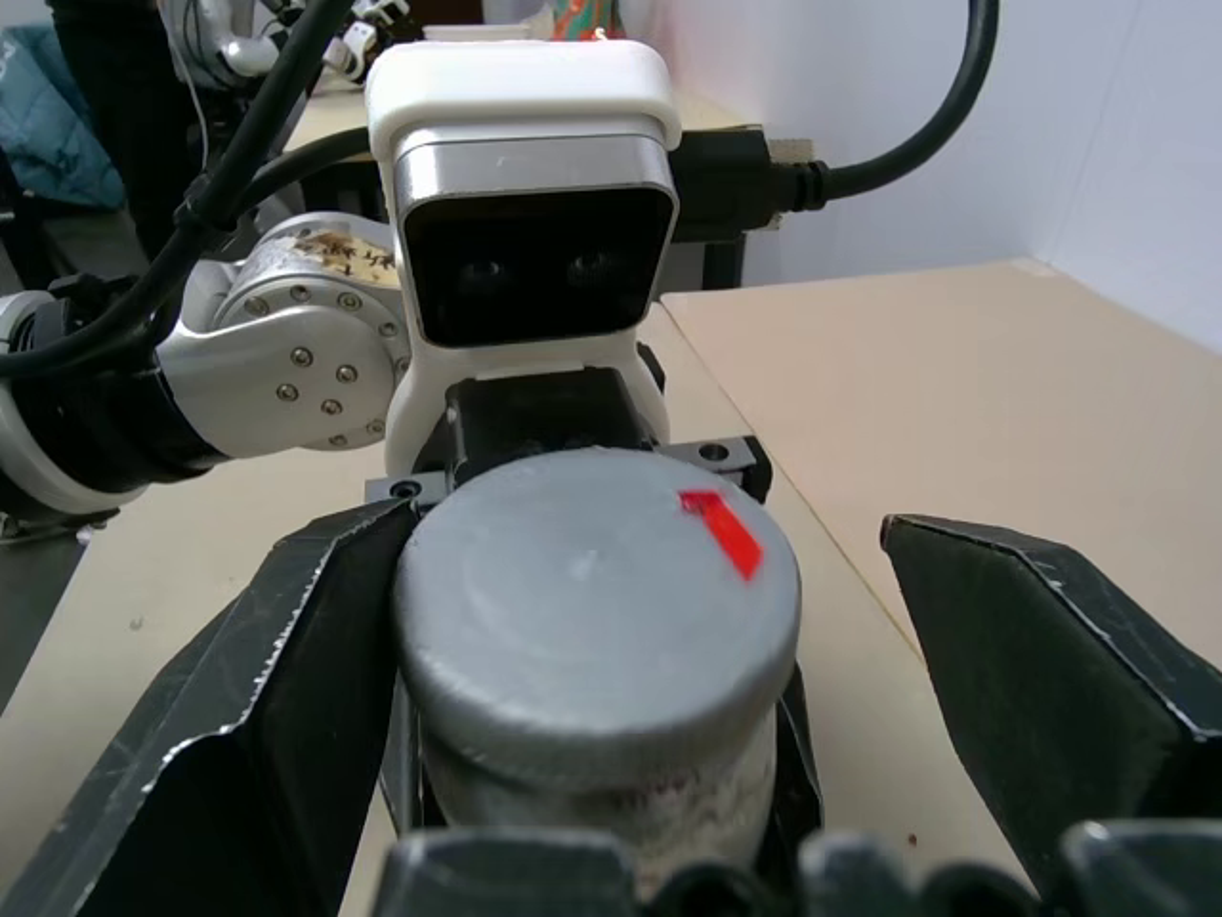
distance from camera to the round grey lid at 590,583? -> 8.3 cm
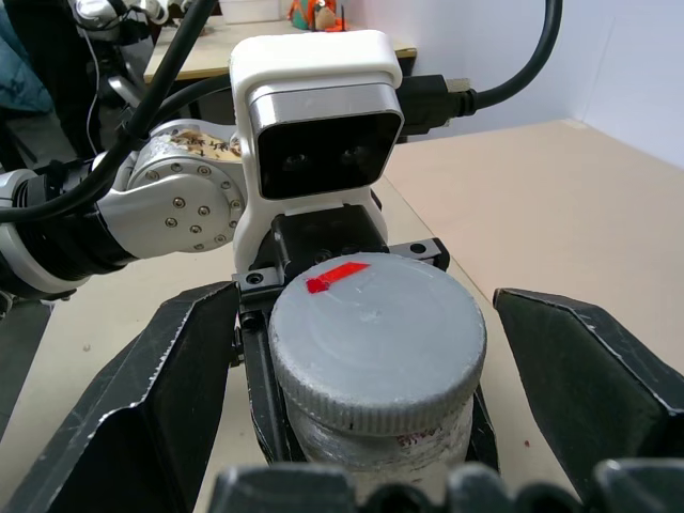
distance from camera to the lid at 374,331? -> 8.4 cm
